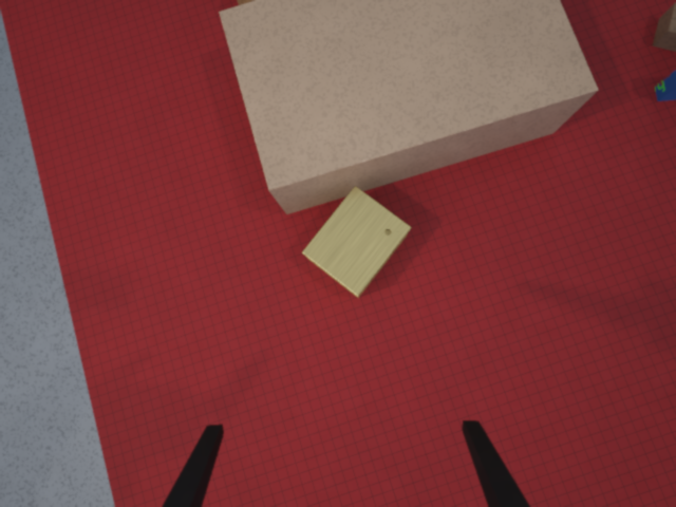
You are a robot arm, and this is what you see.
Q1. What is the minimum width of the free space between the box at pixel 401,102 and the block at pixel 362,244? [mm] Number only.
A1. 5

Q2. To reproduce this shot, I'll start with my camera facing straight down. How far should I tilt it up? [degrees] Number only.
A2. 9

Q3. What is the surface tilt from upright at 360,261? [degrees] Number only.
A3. 90

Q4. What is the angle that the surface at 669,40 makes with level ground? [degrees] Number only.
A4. 90

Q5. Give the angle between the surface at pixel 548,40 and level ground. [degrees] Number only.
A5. 0

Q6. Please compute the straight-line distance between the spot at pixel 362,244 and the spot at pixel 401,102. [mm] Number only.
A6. 114

